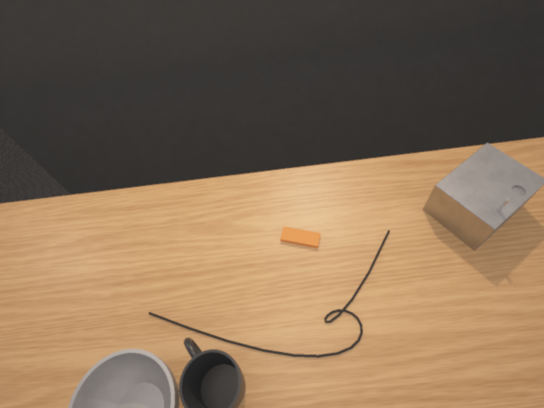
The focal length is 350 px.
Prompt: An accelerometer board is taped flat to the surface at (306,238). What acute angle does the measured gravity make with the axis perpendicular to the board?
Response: About 0°.

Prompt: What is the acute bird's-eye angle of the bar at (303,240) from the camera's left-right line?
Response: About 15°.

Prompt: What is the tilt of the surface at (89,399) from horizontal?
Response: About 72°.

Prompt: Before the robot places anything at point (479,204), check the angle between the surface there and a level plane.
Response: About 0°.

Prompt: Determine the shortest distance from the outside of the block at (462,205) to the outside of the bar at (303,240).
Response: About 174 mm.

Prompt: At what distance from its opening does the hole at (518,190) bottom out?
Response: About 3 mm.

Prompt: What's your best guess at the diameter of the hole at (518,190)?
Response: About 19 mm.

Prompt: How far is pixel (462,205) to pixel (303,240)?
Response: About 236 mm.

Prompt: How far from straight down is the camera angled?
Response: About 32°.

